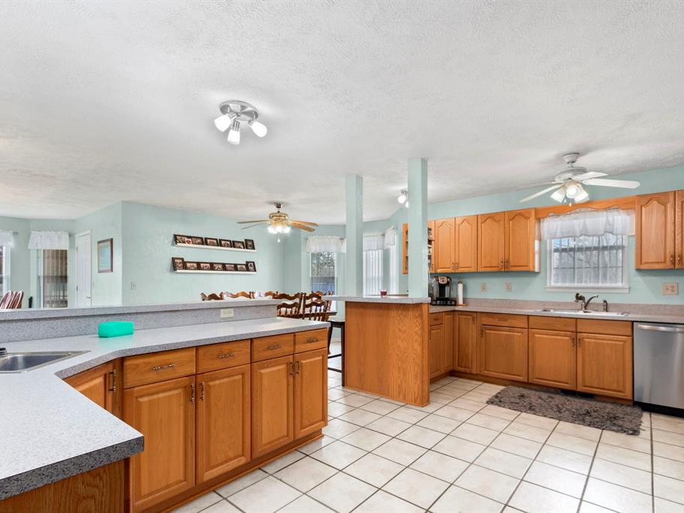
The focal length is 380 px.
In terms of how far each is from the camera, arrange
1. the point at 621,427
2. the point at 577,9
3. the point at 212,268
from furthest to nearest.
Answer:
the point at 212,268, the point at 621,427, the point at 577,9

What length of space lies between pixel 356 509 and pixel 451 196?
163 inches

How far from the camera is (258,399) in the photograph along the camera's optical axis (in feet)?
7.76

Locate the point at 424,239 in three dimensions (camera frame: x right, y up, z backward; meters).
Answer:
(0.82, 0.17, -3.70)

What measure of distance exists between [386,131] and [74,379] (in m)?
2.52

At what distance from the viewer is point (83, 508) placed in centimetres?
77

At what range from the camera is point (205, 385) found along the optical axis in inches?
82.8

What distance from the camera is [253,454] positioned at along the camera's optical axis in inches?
91.8

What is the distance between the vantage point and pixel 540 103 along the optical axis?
246cm

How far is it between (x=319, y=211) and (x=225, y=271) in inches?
84.7

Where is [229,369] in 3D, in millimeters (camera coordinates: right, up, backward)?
(-660, -668, -2225)

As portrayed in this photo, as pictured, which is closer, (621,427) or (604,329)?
(621,427)

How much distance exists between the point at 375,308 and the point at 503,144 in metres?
1.95

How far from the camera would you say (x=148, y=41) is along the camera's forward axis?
1862 mm

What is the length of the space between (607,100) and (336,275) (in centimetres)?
591

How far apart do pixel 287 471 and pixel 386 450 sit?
0.72 m

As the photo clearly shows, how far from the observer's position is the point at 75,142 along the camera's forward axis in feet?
10.7

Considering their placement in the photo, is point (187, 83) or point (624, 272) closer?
point (187, 83)

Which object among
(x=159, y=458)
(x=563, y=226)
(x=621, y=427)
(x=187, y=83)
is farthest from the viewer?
(x=563, y=226)

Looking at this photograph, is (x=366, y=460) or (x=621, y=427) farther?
(x=621, y=427)

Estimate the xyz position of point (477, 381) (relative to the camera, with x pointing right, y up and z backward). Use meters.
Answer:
(1.63, -1.50, -4.48)

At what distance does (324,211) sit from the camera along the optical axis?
657 centimetres

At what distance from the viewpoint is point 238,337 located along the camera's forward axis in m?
2.25
